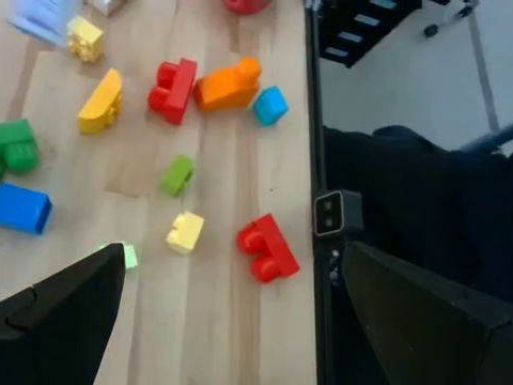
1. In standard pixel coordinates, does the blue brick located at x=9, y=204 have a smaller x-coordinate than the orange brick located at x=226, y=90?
Yes.
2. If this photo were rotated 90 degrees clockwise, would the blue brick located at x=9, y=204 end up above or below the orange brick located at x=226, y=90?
Above.
